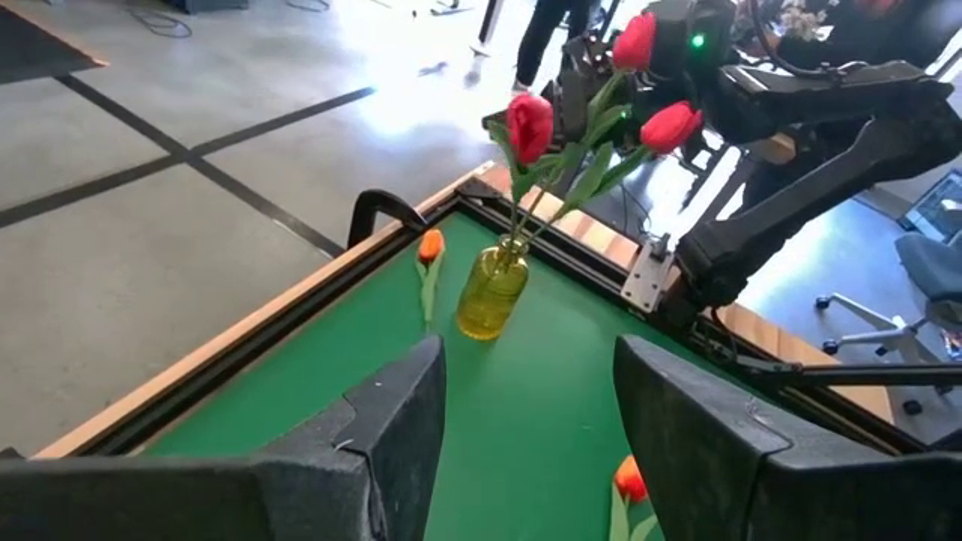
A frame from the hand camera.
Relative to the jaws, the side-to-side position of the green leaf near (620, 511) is 11.7 centimeters right.
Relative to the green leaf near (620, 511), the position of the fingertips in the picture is higher.
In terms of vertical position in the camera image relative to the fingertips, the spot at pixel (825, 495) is further down.
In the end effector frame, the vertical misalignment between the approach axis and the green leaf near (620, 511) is 31.6 centimeters down.
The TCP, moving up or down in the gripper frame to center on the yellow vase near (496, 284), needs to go 13.5 centimeters down.
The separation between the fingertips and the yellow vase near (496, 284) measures 42.0 centimeters.
